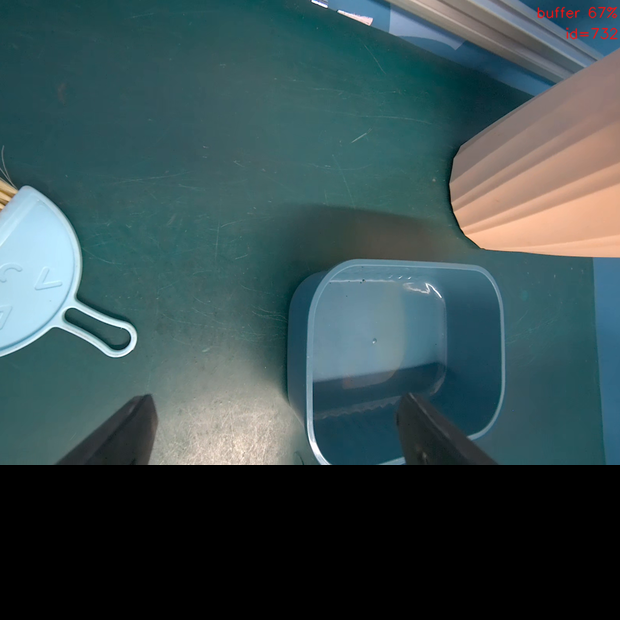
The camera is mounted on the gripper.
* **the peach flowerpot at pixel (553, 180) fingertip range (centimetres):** 31.8
